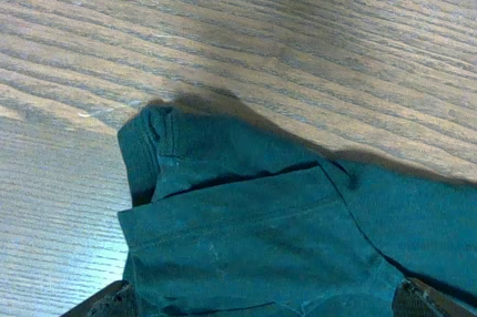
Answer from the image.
the dark garment @ (x=280, y=235) lateral position vs fingertips (cm; count right as positive): 0.9
the dark garment @ (x=280, y=235) axial distance ahead of gripper (cm): 12.7
